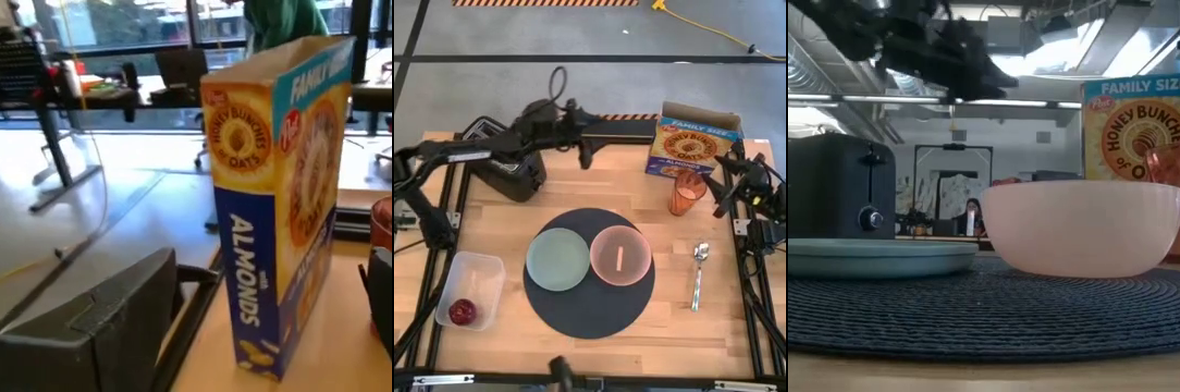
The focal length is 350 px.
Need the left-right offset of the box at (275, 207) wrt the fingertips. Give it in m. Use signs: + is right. 0.02
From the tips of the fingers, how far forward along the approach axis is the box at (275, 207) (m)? 0.14
